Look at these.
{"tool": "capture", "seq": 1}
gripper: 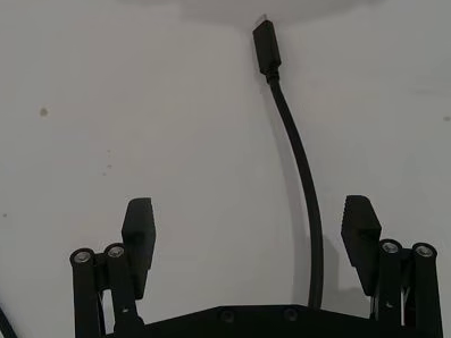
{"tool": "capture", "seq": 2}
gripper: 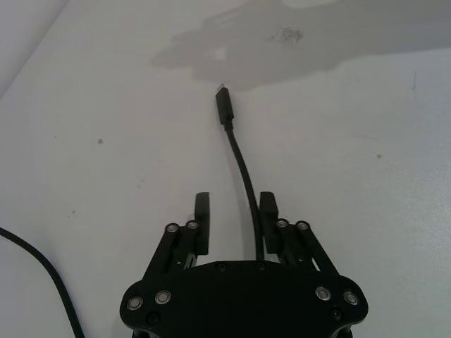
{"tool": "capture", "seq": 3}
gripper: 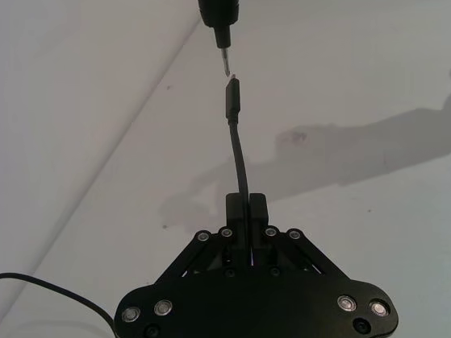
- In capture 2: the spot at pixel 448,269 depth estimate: 14 cm
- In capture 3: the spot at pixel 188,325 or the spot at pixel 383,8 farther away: the spot at pixel 383,8
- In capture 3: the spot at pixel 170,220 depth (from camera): 34 cm
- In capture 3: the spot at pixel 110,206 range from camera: 39 cm
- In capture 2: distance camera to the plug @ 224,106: 20 cm
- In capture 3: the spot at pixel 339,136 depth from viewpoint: 35 cm
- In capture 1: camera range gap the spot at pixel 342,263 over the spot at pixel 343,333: 8 cm
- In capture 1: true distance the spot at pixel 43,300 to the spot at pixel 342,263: 13 cm
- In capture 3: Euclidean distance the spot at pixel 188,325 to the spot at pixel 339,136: 30 cm
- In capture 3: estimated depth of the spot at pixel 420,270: 24 cm
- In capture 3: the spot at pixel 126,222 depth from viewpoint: 36 cm
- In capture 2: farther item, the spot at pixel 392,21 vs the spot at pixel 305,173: the spot at pixel 392,21
